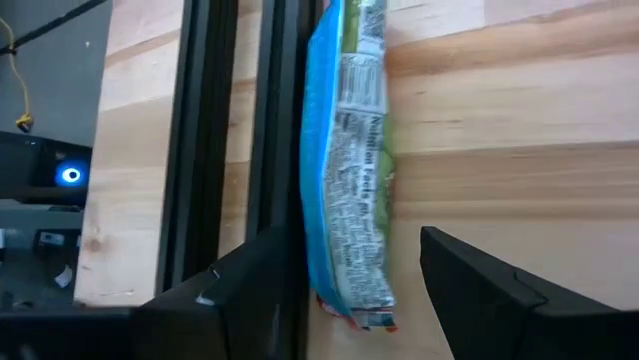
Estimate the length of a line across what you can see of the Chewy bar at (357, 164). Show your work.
Real span ≈ 3.5 cm
Endpoints: (299, 164), (392, 164)
Apparent span = 392 - 299 = 93 px
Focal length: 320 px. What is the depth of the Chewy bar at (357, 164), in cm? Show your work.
Depth = focal length * real span / apparent span = 320 * 3.5 / 93 = 12.0 cm
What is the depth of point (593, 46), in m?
0.099
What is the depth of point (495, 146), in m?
0.109
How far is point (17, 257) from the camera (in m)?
1.689
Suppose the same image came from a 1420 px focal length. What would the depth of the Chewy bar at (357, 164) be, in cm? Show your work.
Depth = focal length * real span / apparent span = 1420 * 3.5 / 93 = 53.4 cm
